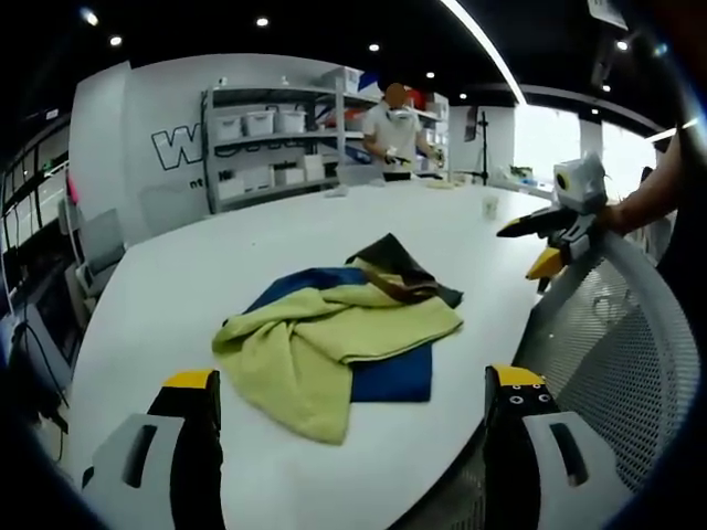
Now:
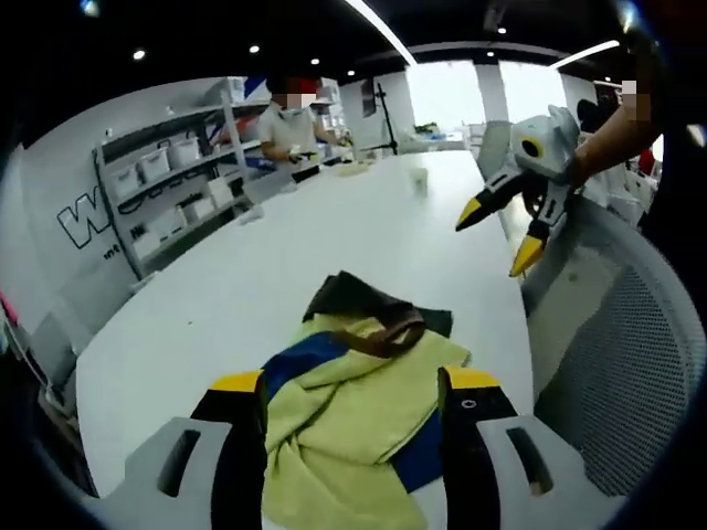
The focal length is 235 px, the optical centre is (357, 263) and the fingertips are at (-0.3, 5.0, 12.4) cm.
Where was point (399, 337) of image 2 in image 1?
[411, 292]
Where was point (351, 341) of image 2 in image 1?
[374, 278]
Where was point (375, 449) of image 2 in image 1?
[347, 351]
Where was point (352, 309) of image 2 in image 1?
[385, 261]
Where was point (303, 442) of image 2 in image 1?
[297, 330]
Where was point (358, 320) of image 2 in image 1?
[387, 273]
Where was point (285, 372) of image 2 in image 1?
[313, 280]
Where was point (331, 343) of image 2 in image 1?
[358, 275]
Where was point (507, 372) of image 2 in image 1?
[491, 348]
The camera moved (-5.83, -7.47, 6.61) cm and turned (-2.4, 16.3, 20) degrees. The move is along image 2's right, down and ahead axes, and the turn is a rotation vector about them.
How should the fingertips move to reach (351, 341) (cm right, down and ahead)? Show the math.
Match in image 1: (374, 278)
Lens distortion: small
With the camera's turn undone = (374, 278) rotated by (2.4, -16.3, -20) degrees = (310, 273)
Disparity in y = 273 - 341 = -68 px
Pixels from centre = 273 - 263 = 10 px
Depth = (focal length × move down - pixels from centre × move ahead) / disparity = (235 × (-7.47) - 10 × 6.61) / (-68) = (-1755.45 - 66.1) / (-68) = -1821.55 / (-68) = 26.8 cm
Right of the camera ≈ -0.8 cm
Down from the camera ≈ 9.3 cm
Offset = (right, down, depth) - fingertips = (-0.8, 9.3, 26.8) - (-0.3, 5.0, 12.4) = (-0.5, 4.3, 14.4) cm
Between the fingers? no
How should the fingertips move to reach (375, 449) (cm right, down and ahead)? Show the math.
Match in image 1: (347, 351)
Lens distortion: too large to triangulate
Estimated depth ≈ 15.9 cm
Right of the camera ≈ 1.5 cm
Down from the camera ≈ 16.6 cm
Offset = (right, down, depth) - fingertips = (1.5, 16.6, 15.9) - (-0.3, 5.0, 12.4) = (1.8, 11.6, 3.5) cm
Between the fingers? no
